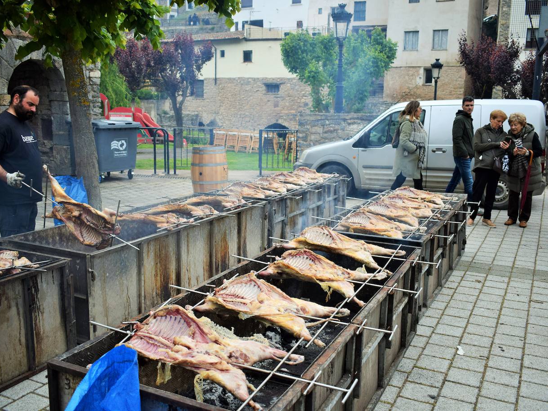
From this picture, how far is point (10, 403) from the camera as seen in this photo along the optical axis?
381 cm

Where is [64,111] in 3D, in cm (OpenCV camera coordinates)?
(-559, -250, 1365)

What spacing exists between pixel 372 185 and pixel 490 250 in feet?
13.6

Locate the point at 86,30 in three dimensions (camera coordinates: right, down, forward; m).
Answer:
(-2.17, -2.03, 5.93)

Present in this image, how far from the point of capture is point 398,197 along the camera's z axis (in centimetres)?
722

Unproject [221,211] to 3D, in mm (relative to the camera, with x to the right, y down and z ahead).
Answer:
(-659, 71, 6490)

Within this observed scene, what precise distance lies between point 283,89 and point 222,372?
41.1 m

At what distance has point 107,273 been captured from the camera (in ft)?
15.0

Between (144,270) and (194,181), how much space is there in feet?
15.5

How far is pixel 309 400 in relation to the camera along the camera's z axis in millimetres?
2638

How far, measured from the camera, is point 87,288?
4.41 meters

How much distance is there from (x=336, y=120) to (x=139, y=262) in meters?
11.5

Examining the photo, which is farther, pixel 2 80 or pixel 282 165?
pixel 282 165

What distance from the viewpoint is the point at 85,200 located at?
706 cm

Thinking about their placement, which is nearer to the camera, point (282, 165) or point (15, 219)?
point (15, 219)

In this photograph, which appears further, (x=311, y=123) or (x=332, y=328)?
(x=311, y=123)

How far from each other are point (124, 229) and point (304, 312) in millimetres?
2908

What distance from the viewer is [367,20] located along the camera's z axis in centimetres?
4113

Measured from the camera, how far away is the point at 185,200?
268 inches

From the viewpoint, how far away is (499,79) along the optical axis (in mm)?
29148

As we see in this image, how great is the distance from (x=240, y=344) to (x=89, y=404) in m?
0.90

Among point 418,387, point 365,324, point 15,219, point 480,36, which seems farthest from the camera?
point 480,36

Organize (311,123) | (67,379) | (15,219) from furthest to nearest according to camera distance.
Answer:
(311,123) > (15,219) > (67,379)
